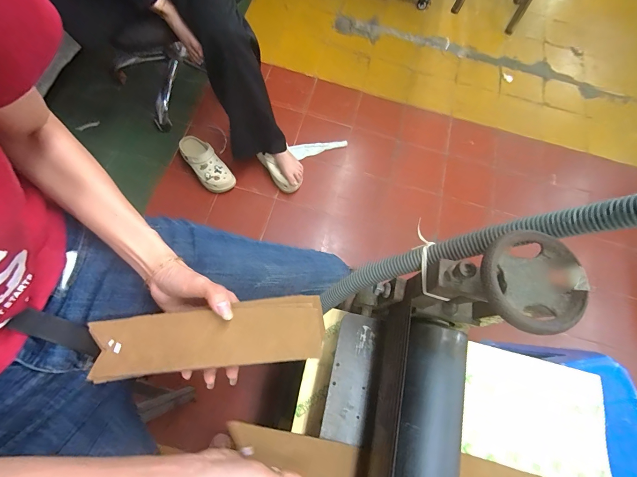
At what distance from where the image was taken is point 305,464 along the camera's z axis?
377 mm

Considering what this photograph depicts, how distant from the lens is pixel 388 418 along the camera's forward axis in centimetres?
34.4

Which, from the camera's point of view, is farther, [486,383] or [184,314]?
[486,383]

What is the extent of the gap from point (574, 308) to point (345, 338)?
10.28 inches

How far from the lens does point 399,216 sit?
1.172m

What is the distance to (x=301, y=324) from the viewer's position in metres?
0.359

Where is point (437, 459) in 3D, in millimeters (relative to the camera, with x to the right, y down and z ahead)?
(122, 228, 331)

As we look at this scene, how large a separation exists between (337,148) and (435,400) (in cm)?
103.2

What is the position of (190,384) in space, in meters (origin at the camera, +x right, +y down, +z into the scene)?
(-0.371, 0.422, 0.929)

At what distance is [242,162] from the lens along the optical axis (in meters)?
1.152

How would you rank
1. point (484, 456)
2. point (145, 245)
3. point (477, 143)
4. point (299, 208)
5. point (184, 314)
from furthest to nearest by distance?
1. point (477, 143)
2. point (299, 208)
3. point (484, 456)
4. point (145, 245)
5. point (184, 314)

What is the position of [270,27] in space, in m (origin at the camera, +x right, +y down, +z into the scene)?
(-0.223, -0.982, 1.484)

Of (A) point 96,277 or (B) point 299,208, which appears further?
(B) point 299,208

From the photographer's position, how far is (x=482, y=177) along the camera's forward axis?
1.244 meters

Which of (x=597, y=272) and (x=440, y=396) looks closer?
(x=440, y=396)

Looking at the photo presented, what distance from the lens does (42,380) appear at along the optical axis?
32.8 cm

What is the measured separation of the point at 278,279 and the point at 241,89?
1.932 ft

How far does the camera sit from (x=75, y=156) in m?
0.343

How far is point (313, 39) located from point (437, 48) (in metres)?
0.548

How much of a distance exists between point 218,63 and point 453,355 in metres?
0.852

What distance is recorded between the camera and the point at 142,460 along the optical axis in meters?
0.308

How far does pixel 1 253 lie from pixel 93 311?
155 millimetres

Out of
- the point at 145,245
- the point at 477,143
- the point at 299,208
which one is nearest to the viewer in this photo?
the point at 145,245
